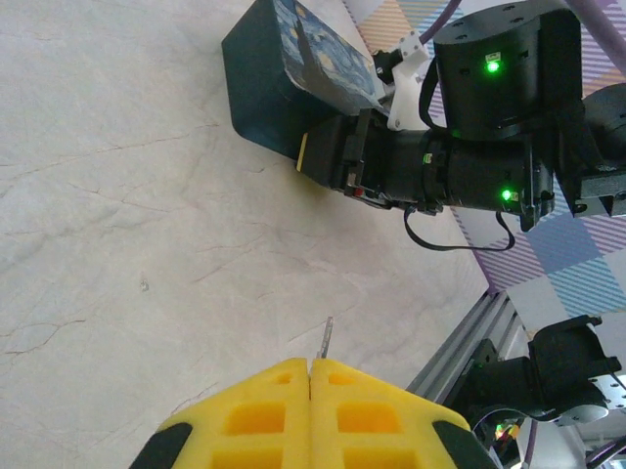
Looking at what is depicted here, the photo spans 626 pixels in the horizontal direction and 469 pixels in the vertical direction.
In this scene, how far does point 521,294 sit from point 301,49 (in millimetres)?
618

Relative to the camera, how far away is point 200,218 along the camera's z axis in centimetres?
26.9

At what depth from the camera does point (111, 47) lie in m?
0.276

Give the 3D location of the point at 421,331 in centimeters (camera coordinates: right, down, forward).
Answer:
(12.7, 10.7, 42.7)

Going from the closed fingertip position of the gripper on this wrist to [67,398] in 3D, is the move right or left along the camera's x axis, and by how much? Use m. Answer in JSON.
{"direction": "left", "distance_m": 0.109}

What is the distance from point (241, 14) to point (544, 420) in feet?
1.794

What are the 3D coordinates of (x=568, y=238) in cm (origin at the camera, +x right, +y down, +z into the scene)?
(45.0, 0.5, 65.4)

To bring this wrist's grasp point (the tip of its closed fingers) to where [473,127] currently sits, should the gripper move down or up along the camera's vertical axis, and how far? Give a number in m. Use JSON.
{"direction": "up", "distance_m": 0.100}

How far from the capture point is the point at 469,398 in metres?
0.422

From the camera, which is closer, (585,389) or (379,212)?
(585,389)

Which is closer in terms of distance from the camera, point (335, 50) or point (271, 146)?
point (271, 146)

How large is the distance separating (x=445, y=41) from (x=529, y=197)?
108mm

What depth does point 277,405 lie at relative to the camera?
71 millimetres

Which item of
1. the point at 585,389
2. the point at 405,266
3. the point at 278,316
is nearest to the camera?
the point at 278,316

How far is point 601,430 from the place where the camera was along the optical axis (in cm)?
64.1

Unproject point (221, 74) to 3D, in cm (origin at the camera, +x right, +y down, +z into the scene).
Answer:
(-8.0, -15.1, 35.8)

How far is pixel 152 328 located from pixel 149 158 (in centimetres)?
11.6

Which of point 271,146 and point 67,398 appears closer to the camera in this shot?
point 67,398

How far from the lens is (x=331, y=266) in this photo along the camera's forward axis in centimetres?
35.6

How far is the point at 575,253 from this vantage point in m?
0.651

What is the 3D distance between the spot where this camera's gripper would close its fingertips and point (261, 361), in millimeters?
173

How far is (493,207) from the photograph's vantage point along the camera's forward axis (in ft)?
0.838

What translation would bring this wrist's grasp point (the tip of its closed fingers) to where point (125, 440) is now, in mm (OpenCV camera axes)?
(-87, 62, 88)

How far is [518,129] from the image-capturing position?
0.726ft

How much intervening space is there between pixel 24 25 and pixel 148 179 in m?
0.116

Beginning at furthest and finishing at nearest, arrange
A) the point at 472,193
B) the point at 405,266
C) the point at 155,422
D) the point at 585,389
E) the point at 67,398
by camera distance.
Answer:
the point at 405,266, the point at 585,389, the point at 472,193, the point at 155,422, the point at 67,398

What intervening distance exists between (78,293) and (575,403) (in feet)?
1.385
